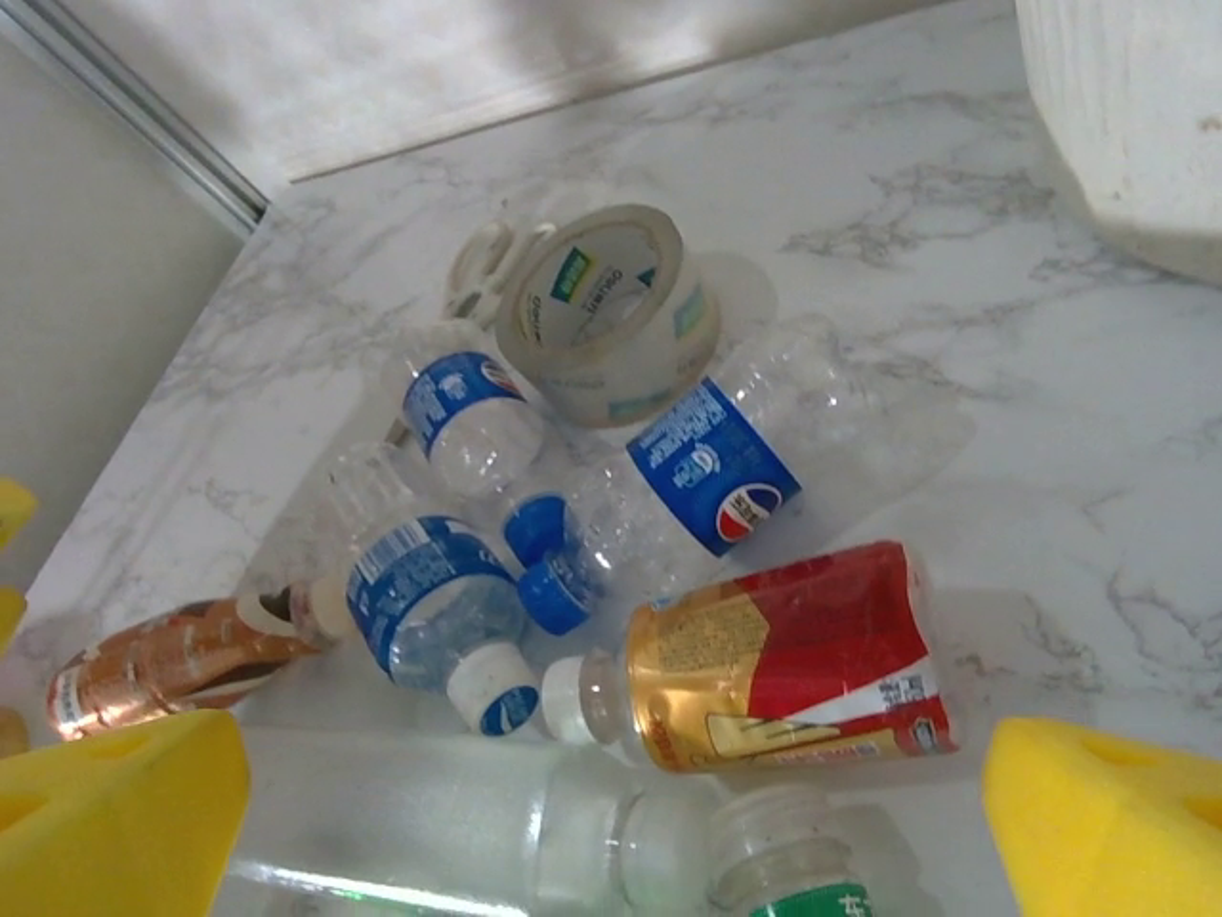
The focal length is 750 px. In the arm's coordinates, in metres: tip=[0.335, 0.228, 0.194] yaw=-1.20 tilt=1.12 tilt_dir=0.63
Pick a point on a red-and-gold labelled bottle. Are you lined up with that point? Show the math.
Red-and-gold labelled bottle: pixel (793, 661)
Going straight down, the gripper lands at: (873, 890)
Gap right in the picture ≈ -0.006 m
Gap up in the picture ≈ 0.054 m
Picture right, in the arm's axes = (cos(yaw), sin(yaw)) = (cos(-1.20), sin(-1.20)) = (0.362, -0.932)
Picture up, in the arm's axes = (-sin(yaw), cos(yaw)) = (0.932, 0.362)
Move = gap right × picture right + gap up × picture up = -0.006 × (0.362, -0.932) + 0.054 × (0.932, 0.362) = (0.048, 0.025) m
Target = tip + move = (0.335, 0.228) + (0.048, 0.025) = (0.383, 0.253) m
Distance to move = √(0.048² + 0.025²) = 0.054 m
Lined up (within 0.02 m)? 0.054 ≥ 0.02, so no
